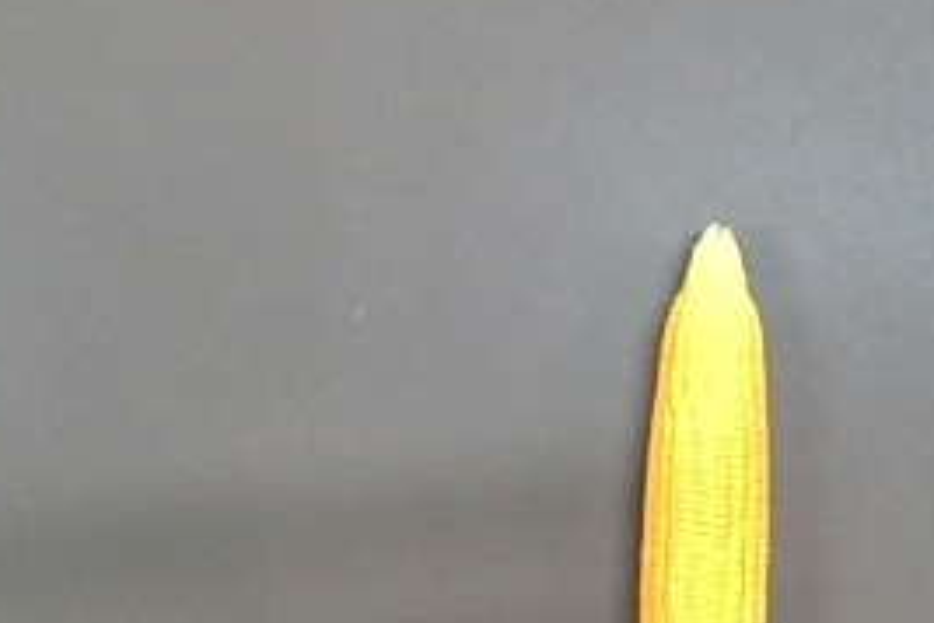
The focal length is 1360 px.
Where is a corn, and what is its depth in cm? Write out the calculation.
Location: (708, 460)
Endpoints: (645, 488), (771, 488)
Span in pixels = 771 - 645 = 126 px
Real span ≈ 4.9 cm
Depth = focal length · real span / span in pixels = 1360 · 4.9 / 126 = 52.9 cm
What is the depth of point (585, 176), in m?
0.56
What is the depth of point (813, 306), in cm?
55.7
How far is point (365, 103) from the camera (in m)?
0.56
